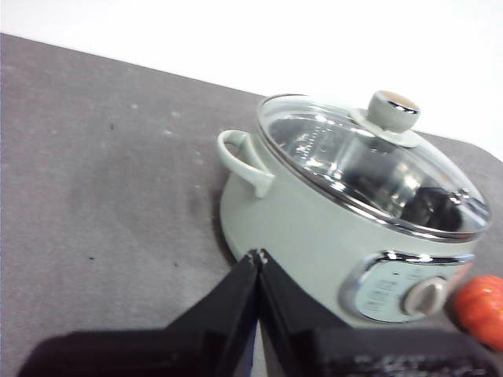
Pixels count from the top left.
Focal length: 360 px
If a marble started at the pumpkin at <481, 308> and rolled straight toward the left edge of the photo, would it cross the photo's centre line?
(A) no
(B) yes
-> (B)
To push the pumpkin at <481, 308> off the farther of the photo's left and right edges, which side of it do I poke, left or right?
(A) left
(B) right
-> (B)
